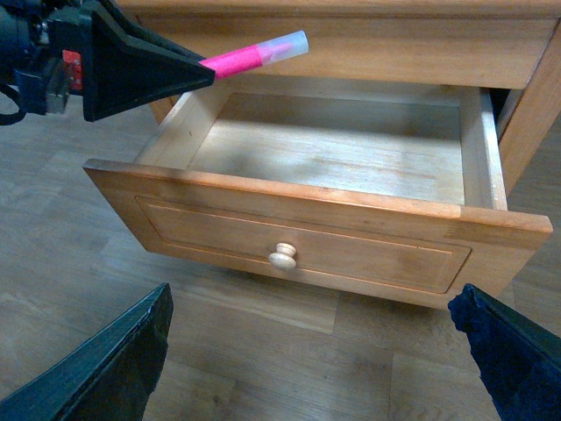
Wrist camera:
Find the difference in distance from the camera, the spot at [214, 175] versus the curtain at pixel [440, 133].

Not found.

Range to the spot at [259, 193]?

27.1 centimetres.

Find the marker. Give the pixel, then the depth in centimeters.

[237, 60], 24.2 centimetres

What's the z-distance of the spot at [292, 318] from the camera?

62.6 centimetres.

